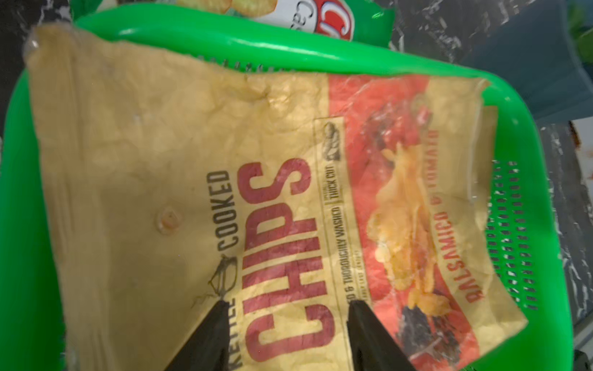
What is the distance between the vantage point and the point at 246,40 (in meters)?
0.137

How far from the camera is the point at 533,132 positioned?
227 mm

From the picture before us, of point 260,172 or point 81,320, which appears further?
point 260,172

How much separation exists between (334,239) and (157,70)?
0.128m

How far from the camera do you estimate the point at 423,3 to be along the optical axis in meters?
0.340

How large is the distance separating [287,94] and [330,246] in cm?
9.1

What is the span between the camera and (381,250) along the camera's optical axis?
0.161 m

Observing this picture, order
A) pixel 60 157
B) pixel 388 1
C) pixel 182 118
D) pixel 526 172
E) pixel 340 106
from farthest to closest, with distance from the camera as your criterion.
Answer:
pixel 388 1
pixel 526 172
pixel 340 106
pixel 182 118
pixel 60 157

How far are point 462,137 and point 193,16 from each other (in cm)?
20.5

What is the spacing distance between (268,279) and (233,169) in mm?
60

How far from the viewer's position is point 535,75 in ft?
0.806

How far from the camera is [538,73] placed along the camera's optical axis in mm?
243

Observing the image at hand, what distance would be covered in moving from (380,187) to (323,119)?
0.057 meters

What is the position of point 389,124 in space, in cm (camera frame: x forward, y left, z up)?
(16.8, -6.5, 4.0)

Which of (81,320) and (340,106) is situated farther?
(340,106)

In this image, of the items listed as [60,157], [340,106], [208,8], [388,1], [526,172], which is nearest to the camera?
[60,157]

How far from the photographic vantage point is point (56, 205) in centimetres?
9.5

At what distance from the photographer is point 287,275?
141 millimetres

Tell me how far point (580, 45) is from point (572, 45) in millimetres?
97

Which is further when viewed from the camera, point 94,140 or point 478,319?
point 478,319

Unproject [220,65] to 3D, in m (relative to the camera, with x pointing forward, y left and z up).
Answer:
(0.134, 0.043, 0.063)

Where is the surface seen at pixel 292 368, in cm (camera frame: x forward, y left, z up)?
(13.3, 0.2, -9.1)

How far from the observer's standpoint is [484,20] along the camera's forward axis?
388 mm
